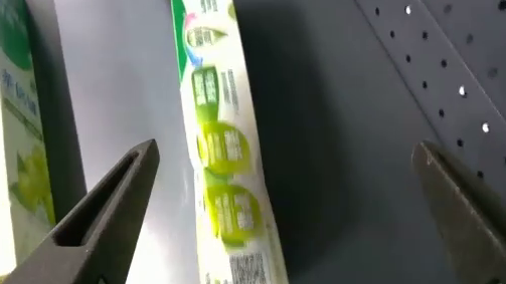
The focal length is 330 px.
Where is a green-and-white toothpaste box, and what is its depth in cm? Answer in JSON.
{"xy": [242, 271], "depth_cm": 14.6}
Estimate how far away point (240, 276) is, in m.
0.145
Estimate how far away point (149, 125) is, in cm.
22.3
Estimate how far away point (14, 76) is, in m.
0.193
